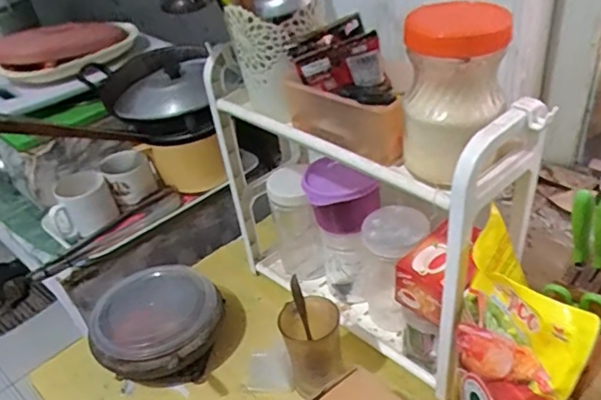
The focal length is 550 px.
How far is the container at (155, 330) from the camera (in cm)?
80.2
